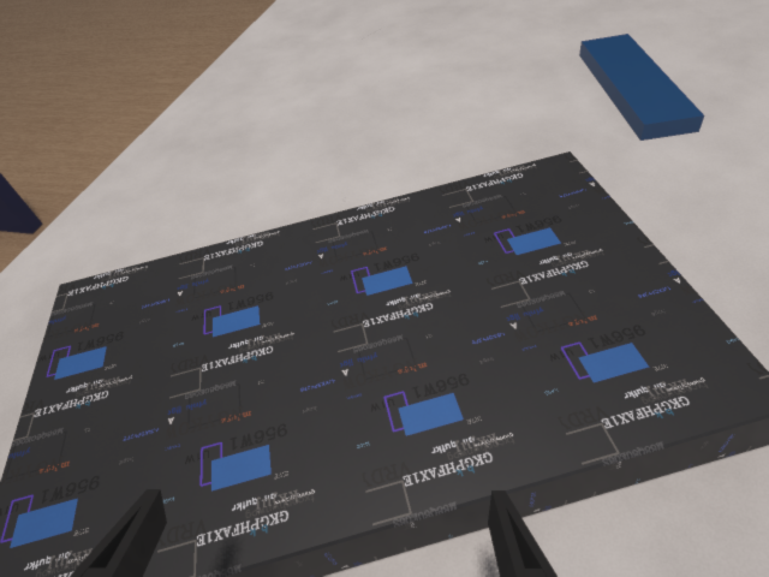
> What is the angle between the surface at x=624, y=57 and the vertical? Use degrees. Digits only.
90
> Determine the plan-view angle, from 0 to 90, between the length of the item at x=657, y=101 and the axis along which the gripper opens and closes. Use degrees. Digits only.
87
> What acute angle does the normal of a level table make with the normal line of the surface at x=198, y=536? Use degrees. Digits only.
0
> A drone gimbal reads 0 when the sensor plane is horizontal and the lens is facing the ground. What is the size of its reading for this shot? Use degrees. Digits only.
43
